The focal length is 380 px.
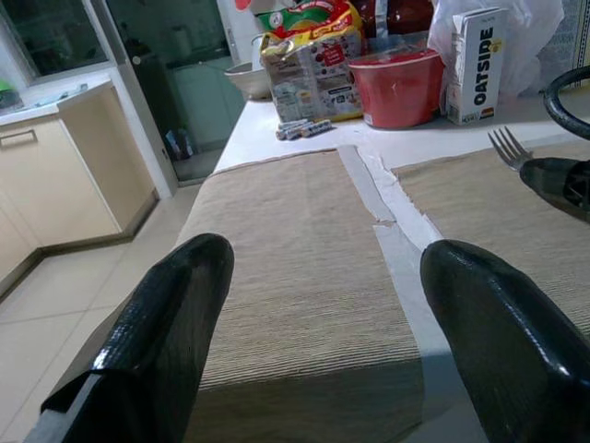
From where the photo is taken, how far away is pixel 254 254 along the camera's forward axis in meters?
0.296

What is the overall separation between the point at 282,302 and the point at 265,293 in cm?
1.7

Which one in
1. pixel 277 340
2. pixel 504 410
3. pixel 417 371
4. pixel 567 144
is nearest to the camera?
pixel 504 410

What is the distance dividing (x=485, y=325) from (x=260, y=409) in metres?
0.164

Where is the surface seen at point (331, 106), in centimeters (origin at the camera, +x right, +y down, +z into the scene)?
(4.8, -17.0, 55.4)

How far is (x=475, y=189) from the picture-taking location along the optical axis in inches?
12.44

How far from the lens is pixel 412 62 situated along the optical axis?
1.397 feet

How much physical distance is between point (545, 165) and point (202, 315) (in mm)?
293

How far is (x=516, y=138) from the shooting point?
1.264ft

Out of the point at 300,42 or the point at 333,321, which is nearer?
the point at 333,321

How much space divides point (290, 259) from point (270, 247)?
0.026 m

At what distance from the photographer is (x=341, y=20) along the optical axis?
1.684 ft

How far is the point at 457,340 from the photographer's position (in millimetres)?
87

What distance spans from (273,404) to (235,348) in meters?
0.037

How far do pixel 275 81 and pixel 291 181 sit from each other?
22.2 centimetres

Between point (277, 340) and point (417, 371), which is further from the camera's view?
point (277, 340)

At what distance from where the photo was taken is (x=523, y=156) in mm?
343

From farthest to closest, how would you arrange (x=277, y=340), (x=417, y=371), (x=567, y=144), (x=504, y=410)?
(x=567, y=144) → (x=277, y=340) → (x=417, y=371) → (x=504, y=410)

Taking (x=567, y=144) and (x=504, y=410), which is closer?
(x=504, y=410)

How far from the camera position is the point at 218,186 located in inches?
17.06

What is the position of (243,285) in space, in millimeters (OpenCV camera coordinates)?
(-40, 47, 265)

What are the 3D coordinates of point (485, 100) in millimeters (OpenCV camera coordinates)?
(218, -141, 433)

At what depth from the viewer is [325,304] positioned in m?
0.233
